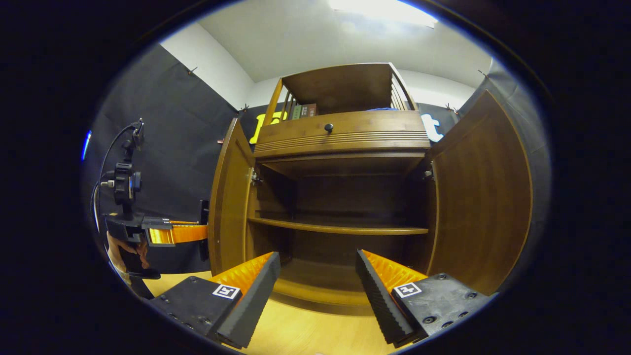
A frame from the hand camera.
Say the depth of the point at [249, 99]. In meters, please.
about 1.854 meters
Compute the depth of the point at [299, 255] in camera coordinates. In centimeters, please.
about 74.1 centimeters
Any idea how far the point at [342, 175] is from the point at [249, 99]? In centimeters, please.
about 203.4 centimeters
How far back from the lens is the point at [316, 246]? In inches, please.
about 28.9 inches
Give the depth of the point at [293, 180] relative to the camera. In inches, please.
about 33.3 inches
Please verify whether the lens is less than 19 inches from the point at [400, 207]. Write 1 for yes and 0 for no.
0
